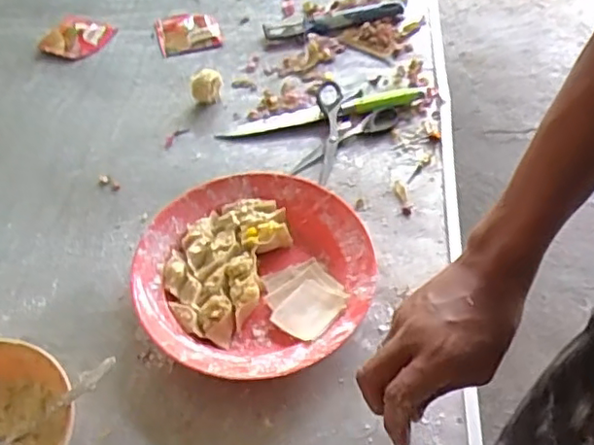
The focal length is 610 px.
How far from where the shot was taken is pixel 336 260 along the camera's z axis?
56.9 cm

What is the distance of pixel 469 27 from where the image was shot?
1892 millimetres

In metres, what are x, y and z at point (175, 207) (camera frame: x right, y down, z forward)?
(-0.116, -0.014, 0.584)

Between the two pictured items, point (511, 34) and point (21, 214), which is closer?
point (21, 214)

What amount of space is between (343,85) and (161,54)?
231mm

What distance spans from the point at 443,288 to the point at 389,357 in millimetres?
68

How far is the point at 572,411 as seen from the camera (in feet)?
1.401

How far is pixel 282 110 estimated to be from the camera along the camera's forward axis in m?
0.708

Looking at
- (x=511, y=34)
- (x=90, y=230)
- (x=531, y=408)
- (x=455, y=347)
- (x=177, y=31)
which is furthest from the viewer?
(x=511, y=34)

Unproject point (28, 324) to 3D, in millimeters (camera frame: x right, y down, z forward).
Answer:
(-237, 90, 541)

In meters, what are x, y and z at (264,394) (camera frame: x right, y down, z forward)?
(-0.026, 0.140, 0.501)

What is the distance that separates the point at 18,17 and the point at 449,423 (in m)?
0.714

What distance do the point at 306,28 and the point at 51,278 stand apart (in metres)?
0.435

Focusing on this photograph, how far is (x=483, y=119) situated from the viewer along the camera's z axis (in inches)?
66.13

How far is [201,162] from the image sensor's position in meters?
0.656

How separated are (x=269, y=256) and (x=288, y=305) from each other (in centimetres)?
6.1

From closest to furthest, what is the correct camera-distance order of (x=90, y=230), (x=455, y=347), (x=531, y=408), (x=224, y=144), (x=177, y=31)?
(x=455, y=347)
(x=531, y=408)
(x=90, y=230)
(x=224, y=144)
(x=177, y=31)

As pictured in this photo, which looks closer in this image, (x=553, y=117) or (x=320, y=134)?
(x=553, y=117)

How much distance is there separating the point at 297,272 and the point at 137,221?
0.171 meters

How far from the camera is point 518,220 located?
431 mm

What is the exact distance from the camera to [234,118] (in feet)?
2.297

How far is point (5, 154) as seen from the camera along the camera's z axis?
25.80 inches

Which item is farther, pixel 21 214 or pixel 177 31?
pixel 177 31
